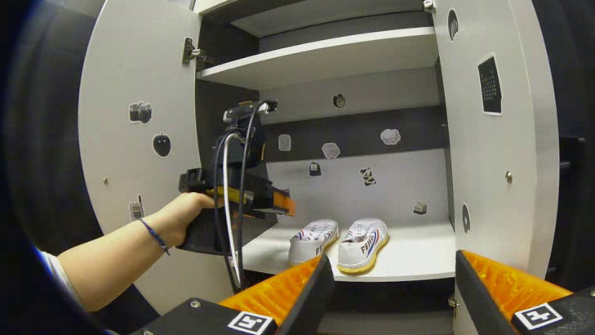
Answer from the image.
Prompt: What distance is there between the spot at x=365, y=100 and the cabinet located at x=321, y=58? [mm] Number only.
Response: 246

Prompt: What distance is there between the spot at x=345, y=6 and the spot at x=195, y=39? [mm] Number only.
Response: 394

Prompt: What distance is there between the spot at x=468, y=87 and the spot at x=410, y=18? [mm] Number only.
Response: 548

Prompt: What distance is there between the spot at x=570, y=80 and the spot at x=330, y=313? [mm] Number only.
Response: 1192

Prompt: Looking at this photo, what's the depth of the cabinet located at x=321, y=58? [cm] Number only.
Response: 49.0

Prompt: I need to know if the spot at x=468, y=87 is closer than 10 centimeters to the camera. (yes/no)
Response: no

